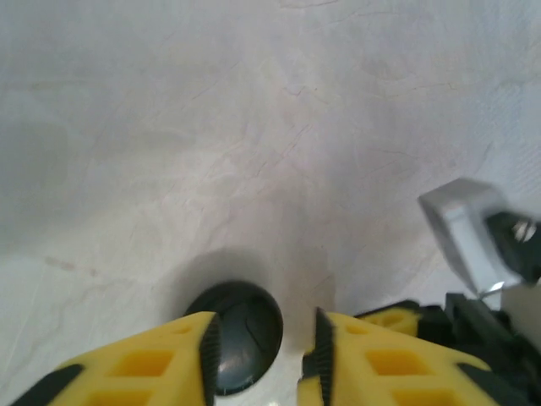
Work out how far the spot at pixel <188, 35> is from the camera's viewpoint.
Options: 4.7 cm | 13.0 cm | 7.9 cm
13.0 cm
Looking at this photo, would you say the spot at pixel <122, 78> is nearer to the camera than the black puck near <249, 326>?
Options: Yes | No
Yes
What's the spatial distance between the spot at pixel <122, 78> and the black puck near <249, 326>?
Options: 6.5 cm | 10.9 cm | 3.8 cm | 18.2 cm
10.9 cm
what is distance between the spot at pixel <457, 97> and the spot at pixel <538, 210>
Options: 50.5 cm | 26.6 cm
26.6 cm
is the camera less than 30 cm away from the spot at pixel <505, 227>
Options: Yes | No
Yes
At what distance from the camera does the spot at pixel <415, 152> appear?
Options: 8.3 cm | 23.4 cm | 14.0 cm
23.4 cm
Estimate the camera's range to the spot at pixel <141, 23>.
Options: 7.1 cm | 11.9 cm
11.9 cm
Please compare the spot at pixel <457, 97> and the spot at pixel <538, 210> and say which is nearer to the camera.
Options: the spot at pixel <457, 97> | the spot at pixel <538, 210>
the spot at pixel <457, 97>
